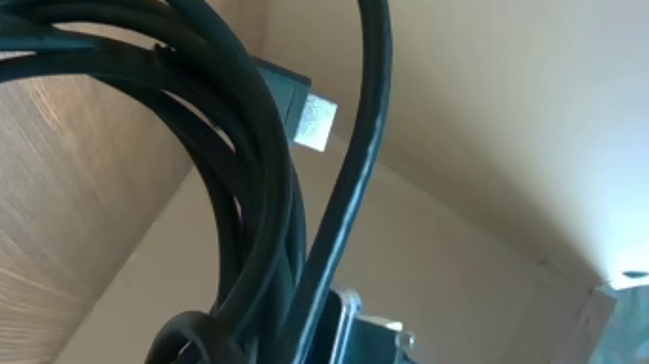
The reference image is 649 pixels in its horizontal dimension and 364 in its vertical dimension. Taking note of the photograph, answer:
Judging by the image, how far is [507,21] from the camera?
27.79 inches

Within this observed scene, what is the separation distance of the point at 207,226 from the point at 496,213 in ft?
1.628

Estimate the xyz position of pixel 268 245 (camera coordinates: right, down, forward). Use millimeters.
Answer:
(-11, 12, 120)

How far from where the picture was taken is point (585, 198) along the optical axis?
921mm

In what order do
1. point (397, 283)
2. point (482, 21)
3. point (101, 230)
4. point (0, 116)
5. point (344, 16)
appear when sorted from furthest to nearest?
1. point (397, 283)
2. point (344, 16)
3. point (101, 230)
4. point (482, 21)
5. point (0, 116)

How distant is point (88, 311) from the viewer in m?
0.986

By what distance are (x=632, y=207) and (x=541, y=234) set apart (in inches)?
8.24

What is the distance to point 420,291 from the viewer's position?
1.113 m

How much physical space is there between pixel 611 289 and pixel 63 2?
118.3 cm

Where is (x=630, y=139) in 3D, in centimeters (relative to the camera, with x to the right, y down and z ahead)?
(35.5, -4.9, 77.0)

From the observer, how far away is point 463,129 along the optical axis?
3.058 ft

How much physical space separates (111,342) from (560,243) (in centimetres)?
76.8

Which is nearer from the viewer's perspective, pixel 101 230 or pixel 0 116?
pixel 0 116

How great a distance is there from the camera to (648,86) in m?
0.688

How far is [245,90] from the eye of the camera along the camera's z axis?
132 mm

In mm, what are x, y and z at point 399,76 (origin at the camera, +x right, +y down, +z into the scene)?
(103, -150, 904)

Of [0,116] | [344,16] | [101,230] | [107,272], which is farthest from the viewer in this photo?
[107,272]

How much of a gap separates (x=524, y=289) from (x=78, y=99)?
900 millimetres

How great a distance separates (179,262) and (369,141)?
0.964m

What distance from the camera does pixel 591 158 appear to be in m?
0.839

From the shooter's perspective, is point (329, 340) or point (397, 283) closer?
point (329, 340)

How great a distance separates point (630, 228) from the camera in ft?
3.054

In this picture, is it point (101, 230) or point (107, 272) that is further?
point (107, 272)
